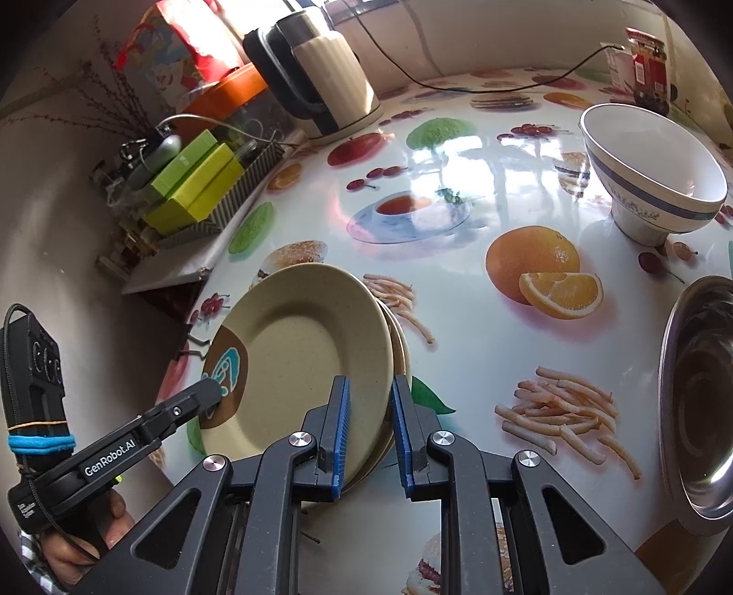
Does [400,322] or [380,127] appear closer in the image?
[400,322]

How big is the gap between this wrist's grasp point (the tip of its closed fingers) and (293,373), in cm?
4.8

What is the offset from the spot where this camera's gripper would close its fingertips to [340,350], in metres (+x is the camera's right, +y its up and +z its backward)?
(-0.014, 0.016, -0.013)

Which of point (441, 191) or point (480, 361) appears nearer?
point (480, 361)

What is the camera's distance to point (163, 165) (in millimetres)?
379

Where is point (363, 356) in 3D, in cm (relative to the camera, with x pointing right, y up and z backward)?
(-0.1, -2.1, -12.9)

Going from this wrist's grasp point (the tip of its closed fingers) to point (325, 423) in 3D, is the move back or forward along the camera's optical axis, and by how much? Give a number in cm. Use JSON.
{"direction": "back", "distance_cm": 4.2}

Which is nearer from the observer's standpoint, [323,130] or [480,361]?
[480,361]

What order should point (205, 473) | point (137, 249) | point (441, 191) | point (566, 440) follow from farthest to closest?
1. point (137, 249)
2. point (441, 191)
3. point (566, 440)
4. point (205, 473)

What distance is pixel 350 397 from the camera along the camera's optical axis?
0.124 m

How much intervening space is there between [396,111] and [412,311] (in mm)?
385

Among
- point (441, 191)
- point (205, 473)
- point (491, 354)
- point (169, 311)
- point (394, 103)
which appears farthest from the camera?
point (169, 311)

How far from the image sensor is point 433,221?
0.691 ft

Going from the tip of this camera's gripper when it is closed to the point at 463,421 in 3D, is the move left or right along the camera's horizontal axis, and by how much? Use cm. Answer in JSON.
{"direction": "right", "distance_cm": 4.9}

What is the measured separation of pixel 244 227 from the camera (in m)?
0.360

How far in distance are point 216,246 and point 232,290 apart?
0.504 feet

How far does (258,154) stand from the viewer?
0.474 metres

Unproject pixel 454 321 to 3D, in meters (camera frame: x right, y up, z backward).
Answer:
(0.052, -0.006, -0.162)

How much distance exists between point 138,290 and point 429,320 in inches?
31.37

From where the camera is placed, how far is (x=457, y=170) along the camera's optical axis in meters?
0.231

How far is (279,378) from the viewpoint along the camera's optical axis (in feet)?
0.513

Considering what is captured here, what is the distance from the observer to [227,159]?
0.421 m

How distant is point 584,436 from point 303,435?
130mm

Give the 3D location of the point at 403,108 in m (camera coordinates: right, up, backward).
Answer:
(0.062, 0.335, -0.375)

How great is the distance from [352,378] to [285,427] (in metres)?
0.051

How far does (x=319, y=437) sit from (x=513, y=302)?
0.131m

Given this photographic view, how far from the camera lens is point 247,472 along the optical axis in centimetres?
6.4
